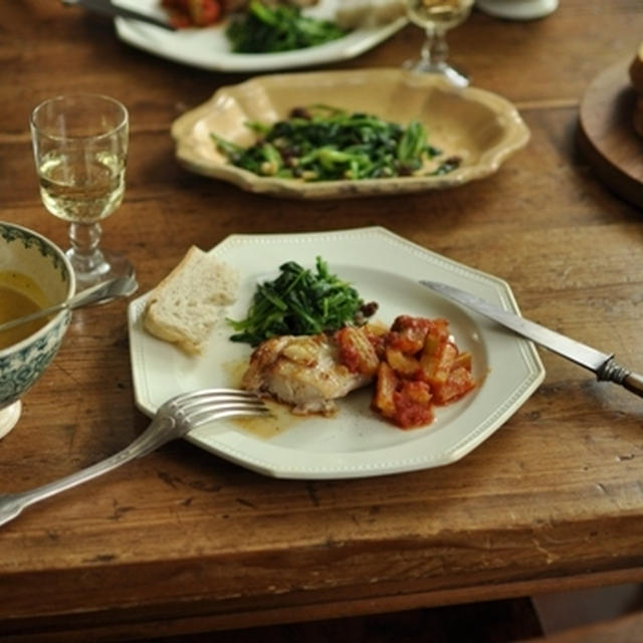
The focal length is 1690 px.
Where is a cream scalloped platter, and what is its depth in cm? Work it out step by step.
Pixel: (353, 92)
Opposite edges: (172, 129), (524, 126)
Size in the image = sqrt((524 - 172)^2 + (129 - 126)^2) = 352 px
True size ≈ 27.8 cm
Distance = focal length * true size / size in the image = 1690 * 27.8 / 352 = 133.5 cm
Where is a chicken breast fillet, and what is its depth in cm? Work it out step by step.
Pixel: (301, 373)
Opposite edges: (250, 364), (368, 383)
Size in the image = sqrt((368 - 250)^2 + (383 - 364)^2) = 120 px
True size ≈ 7.3 cm
Distance = focal length * true size / size in the image = 1690 * 7.3 / 120 = 102.8 cm
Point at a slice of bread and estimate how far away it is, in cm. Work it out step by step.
Pixel: (190, 300)
Opposite edges: (163, 339), (219, 260)
Size in the image = sqrt((219 - 163)^2 + (339 - 260)^2) = 97 px
True size ≈ 6.3 cm
Distance = focal length * true size / size in the image = 1690 * 6.3 / 97 = 109.8 cm
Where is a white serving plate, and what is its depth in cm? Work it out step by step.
Pixel: (355, 417)
Opposite edges: (132, 369), (539, 357)
Size in the image = sqrt((539 - 132)^2 + (369 - 357)^2) = 407 px
True size ≈ 25.4 cm
Distance = focal length * true size / size in the image = 1690 * 25.4 / 407 = 105.5 cm
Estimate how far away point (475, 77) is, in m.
1.437
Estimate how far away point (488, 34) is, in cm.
151.5
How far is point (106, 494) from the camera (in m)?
0.993
